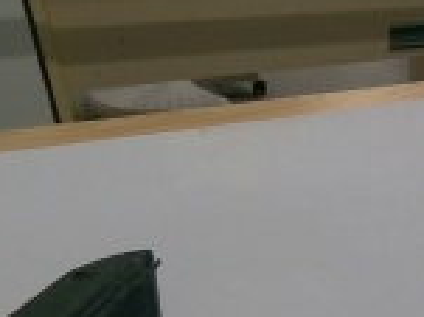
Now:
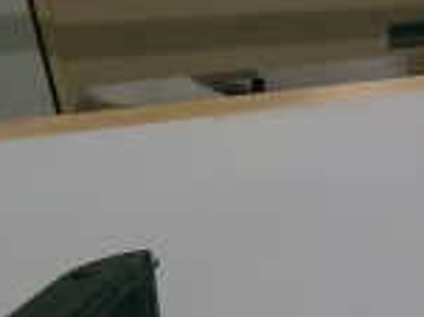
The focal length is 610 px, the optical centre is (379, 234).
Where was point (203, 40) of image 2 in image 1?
[203, 44]
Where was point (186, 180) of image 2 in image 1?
[169, 196]
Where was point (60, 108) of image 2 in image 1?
[58, 113]
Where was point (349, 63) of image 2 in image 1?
[350, 65]
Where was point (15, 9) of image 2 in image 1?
[11, 14]
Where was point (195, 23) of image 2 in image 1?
[194, 27]
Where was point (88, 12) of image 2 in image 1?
[86, 16]
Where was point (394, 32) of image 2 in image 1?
[395, 34]
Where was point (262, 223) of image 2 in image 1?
[246, 241]
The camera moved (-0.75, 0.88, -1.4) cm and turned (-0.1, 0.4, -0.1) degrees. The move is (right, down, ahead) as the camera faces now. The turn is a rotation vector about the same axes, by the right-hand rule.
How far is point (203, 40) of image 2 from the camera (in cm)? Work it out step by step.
Match in image 1: (203, 44)
Lens distortion: small
With the camera's turn undone = (203, 44) rotated by (0.1, -0.4, 0.1) degrees = (199, 42)
Parallax in x = 199 − 203 = -4 px, too small to triangulate
Depth ≈ 141.6 cm
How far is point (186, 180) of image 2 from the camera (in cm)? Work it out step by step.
Match in image 1: (169, 196)
Lens distortion: small
With the camera's turn undone = (169, 196) rotated by (0.1, -0.4, 0.1) degrees = (164, 194)
Parallax in x = 164 − 186 = -22 px
Pixels from centre = 164 − 379 = -215 px
Depth = (focal length × move right − pixels from centre × move ahead) ÷ parallax = (610 × (-0.75) − (-215) × (-1.4)) ÷ (-22) = (-457.5 − 301) ÷ (-22) = -758.5 ÷ (-22) = 34.5 cm
